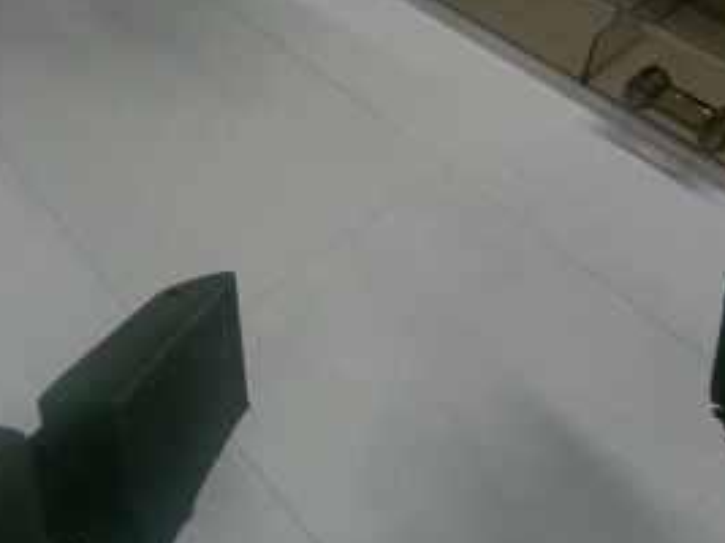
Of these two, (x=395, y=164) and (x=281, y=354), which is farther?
(x=395, y=164)

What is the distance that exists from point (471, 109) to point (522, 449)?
11.1cm

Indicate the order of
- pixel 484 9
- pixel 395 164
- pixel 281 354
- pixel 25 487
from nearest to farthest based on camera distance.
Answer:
pixel 25 487, pixel 281 354, pixel 395 164, pixel 484 9

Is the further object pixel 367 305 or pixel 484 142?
pixel 484 142

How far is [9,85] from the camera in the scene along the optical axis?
0.674 feet

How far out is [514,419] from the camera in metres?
0.13

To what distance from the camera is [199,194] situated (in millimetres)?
176

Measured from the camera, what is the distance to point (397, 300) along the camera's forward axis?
0.499 ft

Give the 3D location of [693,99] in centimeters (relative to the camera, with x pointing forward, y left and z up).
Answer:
(16.1, -9.6, 5.0)

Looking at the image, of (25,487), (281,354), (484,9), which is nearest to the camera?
(25,487)

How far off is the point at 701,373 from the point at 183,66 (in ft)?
0.61

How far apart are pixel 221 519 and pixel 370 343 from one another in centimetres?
5.0

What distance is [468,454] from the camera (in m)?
0.13

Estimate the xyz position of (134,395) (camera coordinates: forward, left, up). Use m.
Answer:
(0.068, 0.025, -0.014)

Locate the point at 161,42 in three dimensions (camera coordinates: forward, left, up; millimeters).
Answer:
(216, 70, 81)

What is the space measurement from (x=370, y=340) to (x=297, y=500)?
40mm

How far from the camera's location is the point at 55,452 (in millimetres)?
68

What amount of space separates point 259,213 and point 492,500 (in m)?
0.10

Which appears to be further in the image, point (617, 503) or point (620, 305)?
point (620, 305)

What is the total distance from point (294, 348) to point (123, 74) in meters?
0.12

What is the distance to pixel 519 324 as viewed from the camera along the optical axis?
14.6 cm

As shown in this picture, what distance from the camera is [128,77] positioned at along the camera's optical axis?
206 mm

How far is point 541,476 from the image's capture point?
125 mm
